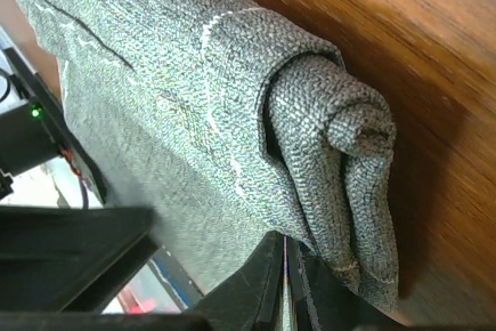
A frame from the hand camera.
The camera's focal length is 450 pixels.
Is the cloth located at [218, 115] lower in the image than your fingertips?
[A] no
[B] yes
A

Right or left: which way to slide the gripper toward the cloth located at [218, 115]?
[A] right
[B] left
B

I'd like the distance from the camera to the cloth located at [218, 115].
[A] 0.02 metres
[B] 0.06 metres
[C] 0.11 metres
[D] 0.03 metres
C

